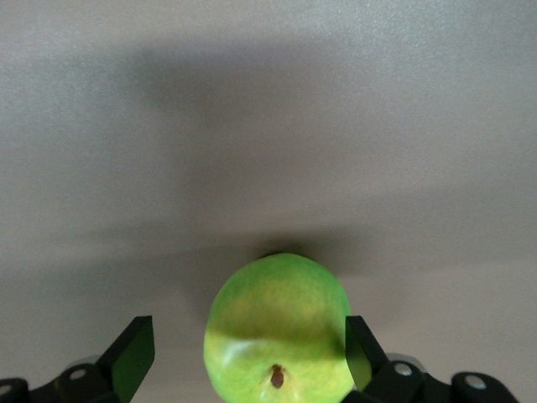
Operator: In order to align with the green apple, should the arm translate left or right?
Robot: Confirmed: right.
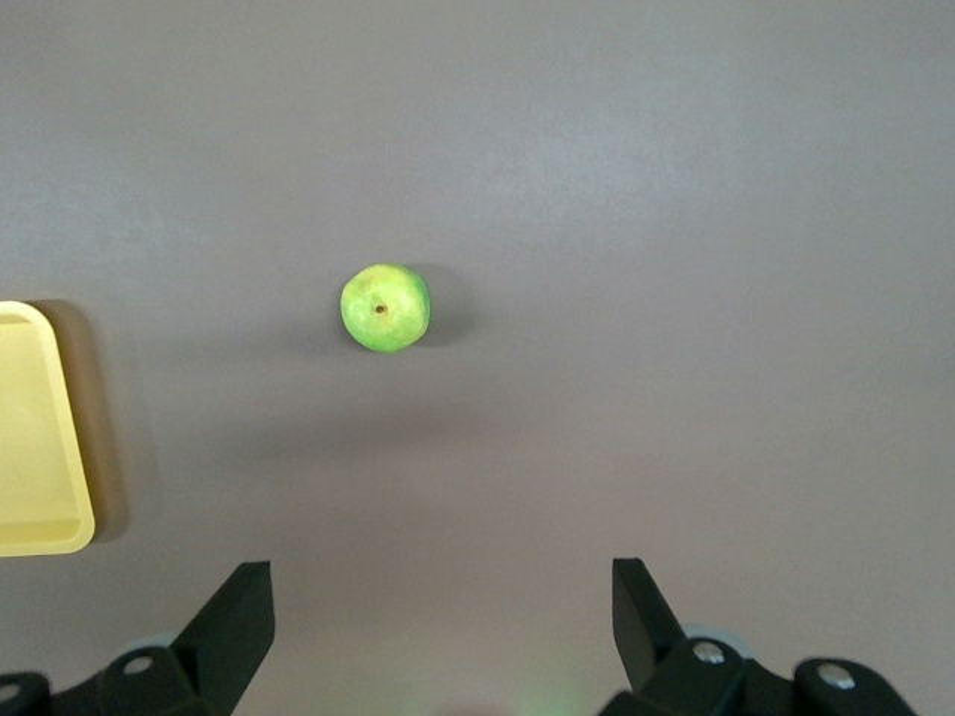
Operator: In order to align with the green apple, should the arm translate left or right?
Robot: Confirmed: left.
